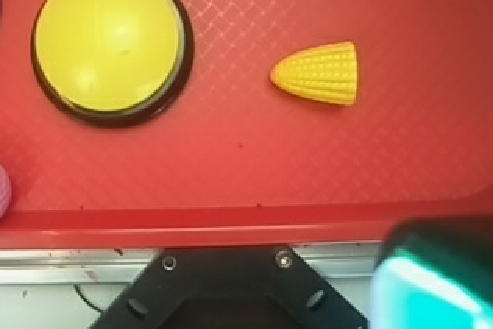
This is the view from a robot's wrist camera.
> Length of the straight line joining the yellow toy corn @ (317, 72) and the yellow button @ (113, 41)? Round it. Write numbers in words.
Eleven centimetres
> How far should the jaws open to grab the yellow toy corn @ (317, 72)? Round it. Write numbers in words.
Three centimetres
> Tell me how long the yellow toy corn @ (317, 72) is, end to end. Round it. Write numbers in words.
Five centimetres
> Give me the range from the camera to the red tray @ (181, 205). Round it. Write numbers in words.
Twenty-nine centimetres
